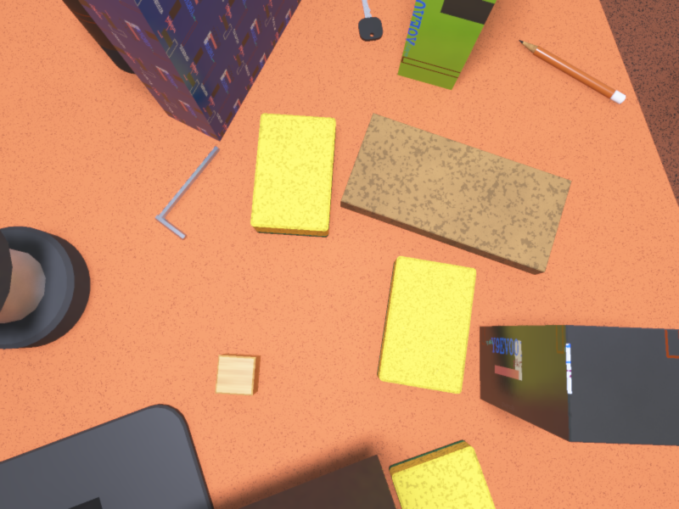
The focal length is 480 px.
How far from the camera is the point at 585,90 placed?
0.47m

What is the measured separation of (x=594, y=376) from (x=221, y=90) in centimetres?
34.4

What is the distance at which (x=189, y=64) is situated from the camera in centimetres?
34.0

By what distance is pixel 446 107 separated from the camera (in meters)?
0.46

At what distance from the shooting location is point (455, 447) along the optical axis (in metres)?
0.40

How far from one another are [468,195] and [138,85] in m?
0.33

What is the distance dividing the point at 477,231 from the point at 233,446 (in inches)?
10.98

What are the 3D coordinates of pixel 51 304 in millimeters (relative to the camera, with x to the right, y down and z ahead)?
(-235, 40, 395)

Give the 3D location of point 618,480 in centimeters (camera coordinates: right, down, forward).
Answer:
(23.7, 19.2, 41.2)

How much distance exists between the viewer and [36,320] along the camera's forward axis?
1.288 ft

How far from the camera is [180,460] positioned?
1.317 ft

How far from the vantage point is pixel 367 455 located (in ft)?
1.35

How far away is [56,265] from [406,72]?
35.2 centimetres

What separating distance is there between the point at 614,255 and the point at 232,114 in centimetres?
37.3

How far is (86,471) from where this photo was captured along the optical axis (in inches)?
15.71

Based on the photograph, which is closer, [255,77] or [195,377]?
[195,377]

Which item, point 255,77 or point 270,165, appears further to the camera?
point 255,77

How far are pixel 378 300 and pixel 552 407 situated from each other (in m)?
0.18

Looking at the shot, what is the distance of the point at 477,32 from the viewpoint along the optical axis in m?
0.37

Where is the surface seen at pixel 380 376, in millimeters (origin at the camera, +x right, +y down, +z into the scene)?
(34, 100, 399)
